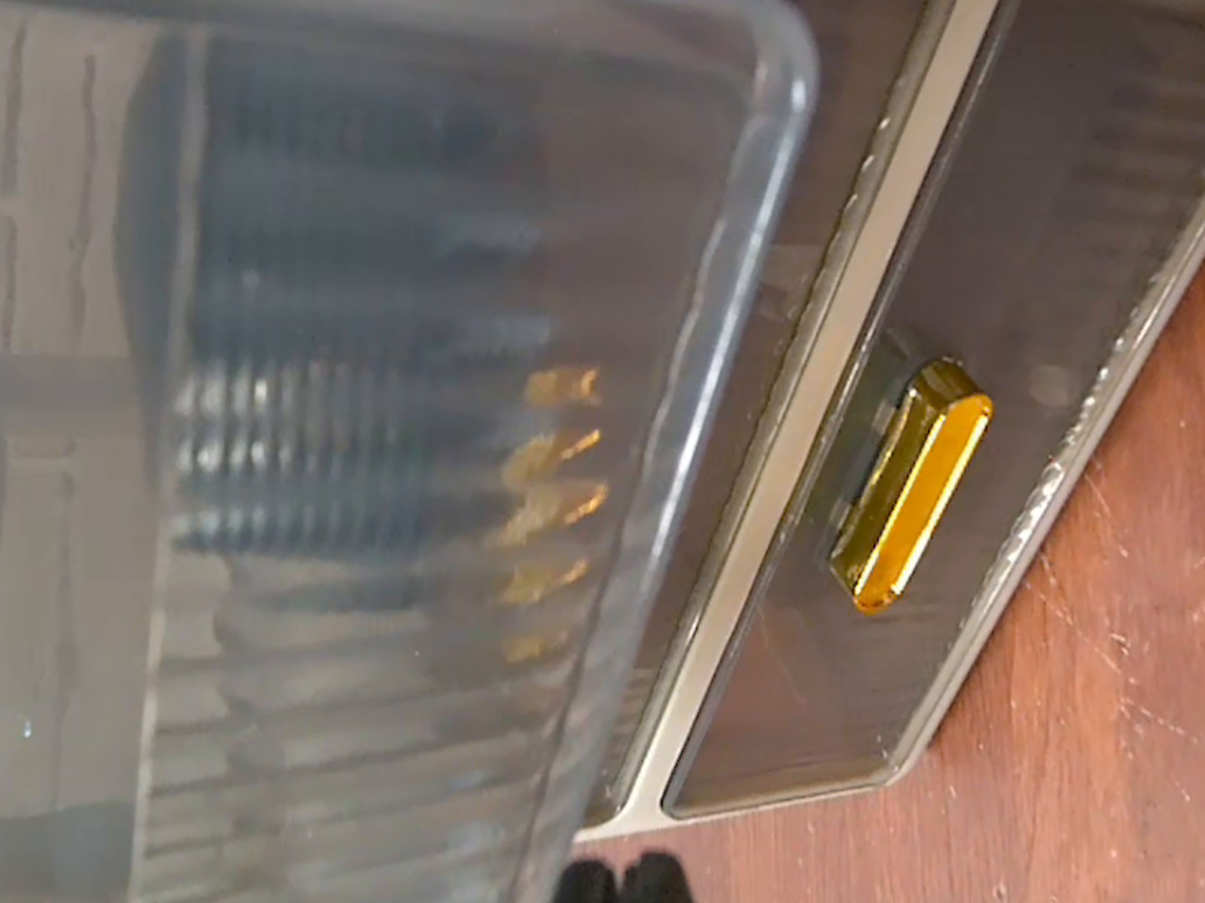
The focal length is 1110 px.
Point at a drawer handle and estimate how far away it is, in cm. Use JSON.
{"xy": [943, 412], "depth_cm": 19.3}
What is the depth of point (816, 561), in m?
0.213
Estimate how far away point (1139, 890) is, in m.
0.222
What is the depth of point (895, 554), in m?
0.209
